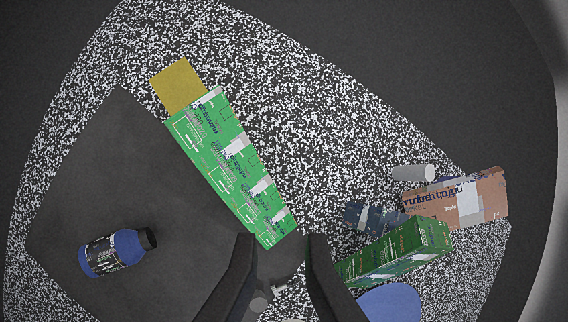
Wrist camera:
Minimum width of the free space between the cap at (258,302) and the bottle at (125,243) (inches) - 5.9 in
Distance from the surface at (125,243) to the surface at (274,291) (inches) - 8.6 in
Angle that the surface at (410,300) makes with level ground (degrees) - 27°
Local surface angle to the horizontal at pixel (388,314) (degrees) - 0°
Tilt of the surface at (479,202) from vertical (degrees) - 42°
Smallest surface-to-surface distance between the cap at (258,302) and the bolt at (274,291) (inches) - 0.5 in
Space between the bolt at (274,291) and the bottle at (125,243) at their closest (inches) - 6.8 in
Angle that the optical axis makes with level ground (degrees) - 75°
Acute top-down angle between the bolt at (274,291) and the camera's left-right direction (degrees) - 21°
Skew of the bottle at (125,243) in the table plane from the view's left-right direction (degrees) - 22°
